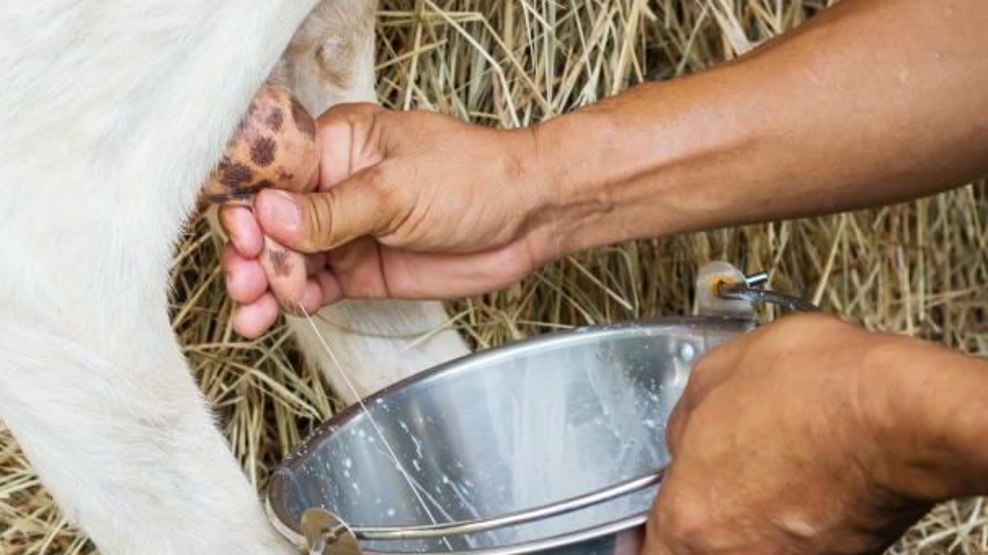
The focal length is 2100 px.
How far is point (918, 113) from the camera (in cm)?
94.3
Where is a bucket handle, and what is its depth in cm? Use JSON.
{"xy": [716, 286], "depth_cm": 95.0}
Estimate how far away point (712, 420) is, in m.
0.773
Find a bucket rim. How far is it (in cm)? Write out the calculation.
Position in the image: (448, 369)
Opposite edges: (276, 526), (752, 325)
Span in pixels = √((752 - 276)² + (526 - 325)²) = 517 px
Physical span ≈ 22.8 cm
Depth = focal length · physical span / span in pixels = 2100 · 22.8 / 517 = 92.6 cm
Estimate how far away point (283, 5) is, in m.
0.893
